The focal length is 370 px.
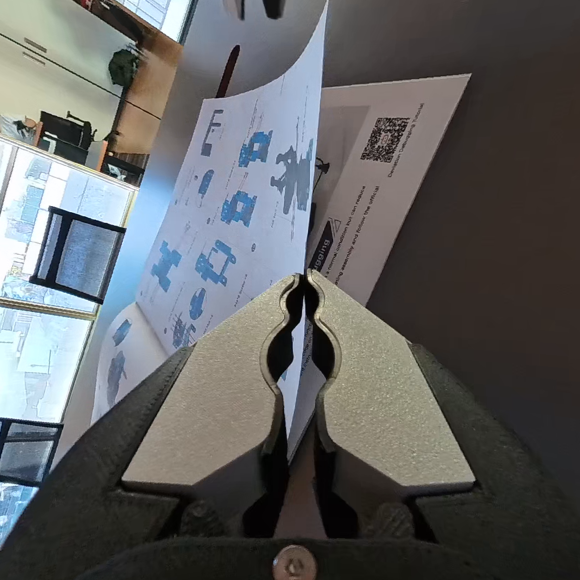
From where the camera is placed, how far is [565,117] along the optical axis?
4.45 inches

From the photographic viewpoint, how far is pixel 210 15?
0.41 m

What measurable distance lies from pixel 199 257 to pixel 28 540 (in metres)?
0.25

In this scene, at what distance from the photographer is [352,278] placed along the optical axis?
165 millimetres

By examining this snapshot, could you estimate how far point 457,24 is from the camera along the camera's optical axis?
0.15 m

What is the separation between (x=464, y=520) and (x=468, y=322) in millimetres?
77

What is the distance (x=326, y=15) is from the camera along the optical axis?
228 mm

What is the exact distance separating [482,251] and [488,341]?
3.1cm

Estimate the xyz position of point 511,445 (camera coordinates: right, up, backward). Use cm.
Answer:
(4.2, -3.0, -6.7)

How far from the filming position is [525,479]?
6.1 cm

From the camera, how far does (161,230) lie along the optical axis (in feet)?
1.24

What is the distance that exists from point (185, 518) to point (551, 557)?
55 millimetres

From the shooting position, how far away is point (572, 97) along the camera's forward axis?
113 millimetres

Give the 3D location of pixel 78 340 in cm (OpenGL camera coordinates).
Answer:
(-185.4, -46.9, -339.5)

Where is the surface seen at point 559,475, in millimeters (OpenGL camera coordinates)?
(71, -49, -92)

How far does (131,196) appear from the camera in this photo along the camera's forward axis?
326.6 cm
